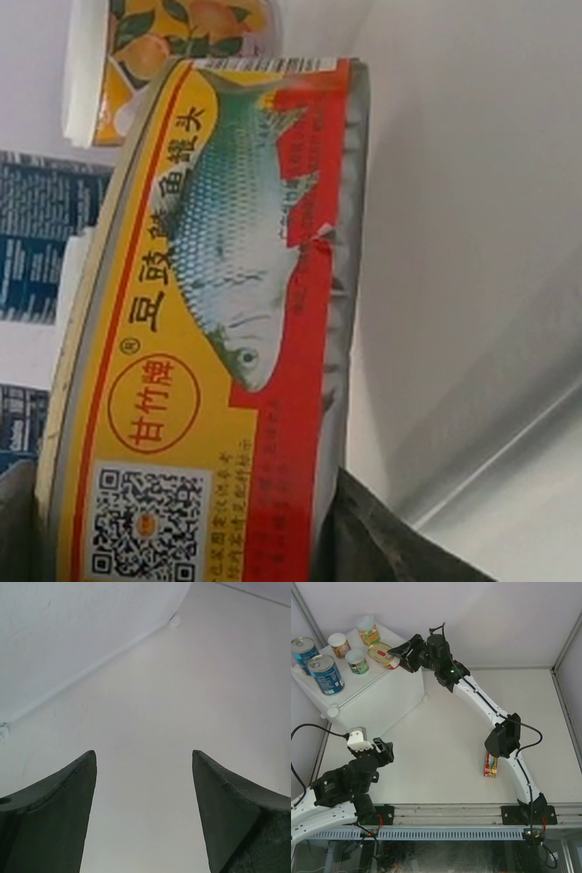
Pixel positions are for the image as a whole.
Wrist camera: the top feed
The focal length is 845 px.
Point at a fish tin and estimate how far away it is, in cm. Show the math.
Pixel: (208, 360)
Endpoints: (57, 366), (347, 389)
Apparent size = sqrt((347 - 57)^2 + (389 - 366)^2) = 291 px
Real size ≈ 4.6 cm
Distance from the camera = focal length * real size / apparent size = 845 * 4.6 / 291 = 13.4 cm
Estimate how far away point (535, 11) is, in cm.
14.0
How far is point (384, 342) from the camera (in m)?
0.19
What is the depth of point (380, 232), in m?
0.20
